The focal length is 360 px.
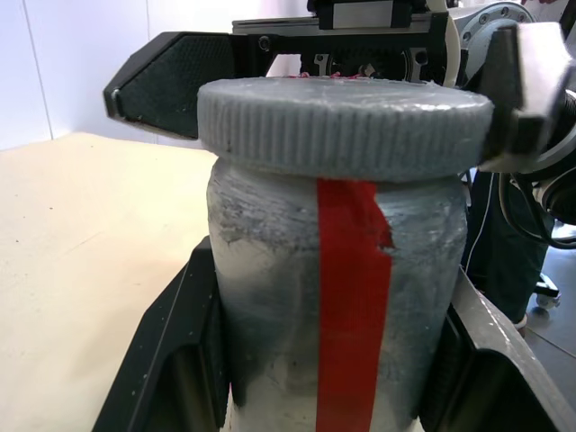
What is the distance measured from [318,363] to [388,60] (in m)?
0.09

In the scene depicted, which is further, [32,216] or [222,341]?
[32,216]

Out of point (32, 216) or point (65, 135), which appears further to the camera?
point (65, 135)

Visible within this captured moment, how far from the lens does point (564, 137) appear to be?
23.3cm

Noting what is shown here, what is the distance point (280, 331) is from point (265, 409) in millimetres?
19

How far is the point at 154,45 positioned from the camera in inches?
3.50

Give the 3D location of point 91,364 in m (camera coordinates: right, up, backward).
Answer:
(-0.127, -0.095, -0.227)

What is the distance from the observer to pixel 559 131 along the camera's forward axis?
0.764 feet

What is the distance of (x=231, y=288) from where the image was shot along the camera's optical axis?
0.205 feet

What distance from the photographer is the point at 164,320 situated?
0.06 metres

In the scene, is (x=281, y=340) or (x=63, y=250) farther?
(x=63, y=250)

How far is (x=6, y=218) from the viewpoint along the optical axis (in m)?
0.40

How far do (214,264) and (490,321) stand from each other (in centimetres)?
5.2

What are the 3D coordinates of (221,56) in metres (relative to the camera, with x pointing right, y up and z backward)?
(-0.020, 0.048, -0.105)

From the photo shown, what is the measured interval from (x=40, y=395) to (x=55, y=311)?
7.9cm

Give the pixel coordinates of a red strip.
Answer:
[352, 306]

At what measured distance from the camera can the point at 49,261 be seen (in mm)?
330

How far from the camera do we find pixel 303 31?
4.36 inches
